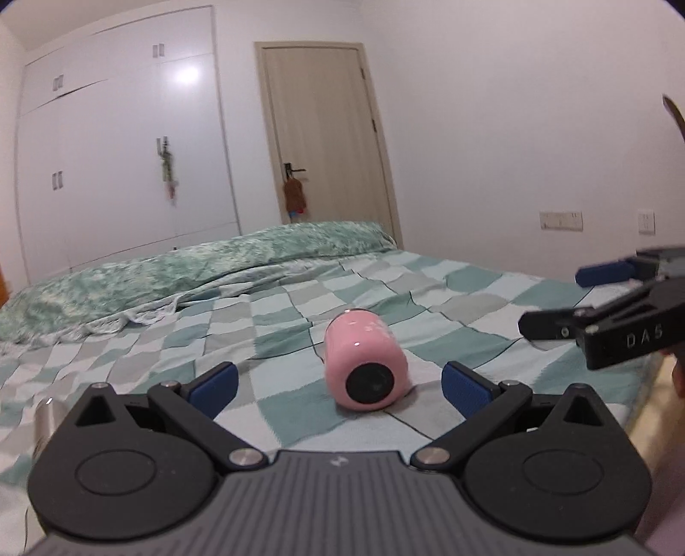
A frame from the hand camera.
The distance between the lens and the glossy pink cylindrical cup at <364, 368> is 28.5 centimeters.
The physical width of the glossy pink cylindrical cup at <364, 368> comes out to 7.8 centimeters.
